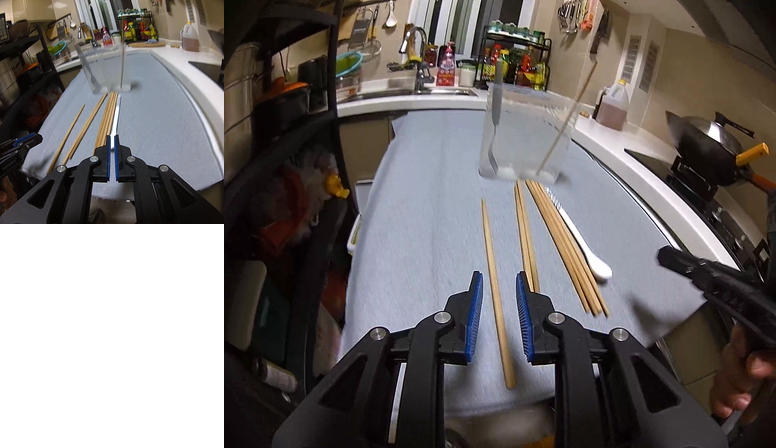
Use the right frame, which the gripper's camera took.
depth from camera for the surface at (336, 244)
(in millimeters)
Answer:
590 mm
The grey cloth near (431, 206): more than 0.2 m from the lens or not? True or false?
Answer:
true
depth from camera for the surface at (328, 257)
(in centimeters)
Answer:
52.9 cm
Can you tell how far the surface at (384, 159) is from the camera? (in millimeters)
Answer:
361 mm
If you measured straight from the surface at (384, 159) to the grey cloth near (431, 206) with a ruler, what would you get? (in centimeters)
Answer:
20.0 cm
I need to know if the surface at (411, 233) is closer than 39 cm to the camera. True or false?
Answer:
true
